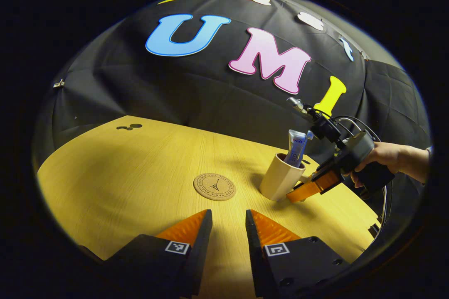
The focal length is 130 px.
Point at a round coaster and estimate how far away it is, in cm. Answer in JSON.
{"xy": [214, 186], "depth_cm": 26.1}
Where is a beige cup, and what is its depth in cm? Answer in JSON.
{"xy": [283, 175], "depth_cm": 25.9}
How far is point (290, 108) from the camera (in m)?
0.580
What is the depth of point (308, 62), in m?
0.433
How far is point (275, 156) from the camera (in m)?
0.279
